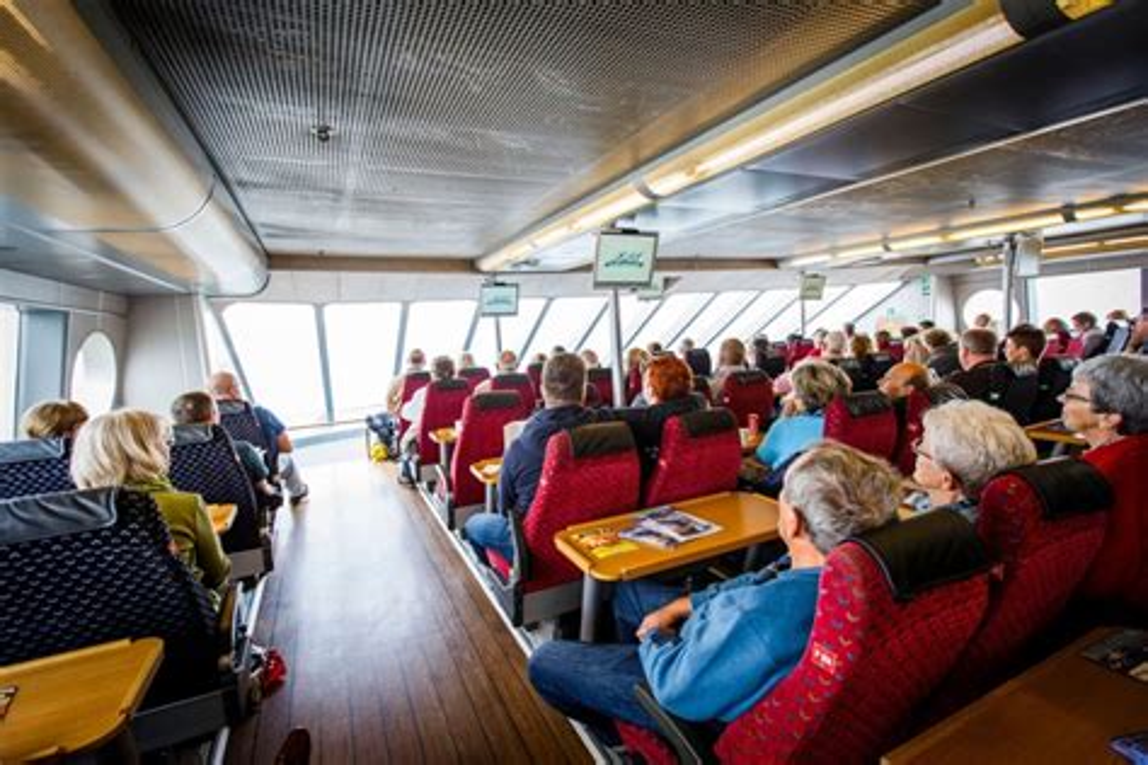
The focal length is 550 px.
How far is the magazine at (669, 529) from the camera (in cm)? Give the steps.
Endpoints: (619, 533), (720, 527)
True span ≈ 38.5 cm
Apparent span = √((720 − 619)² + (533 − 527)²) = 101 px
Distance = focal length × true span ÷ apparent span = 550 × 38.5 ÷ 101 = 209.7 cm
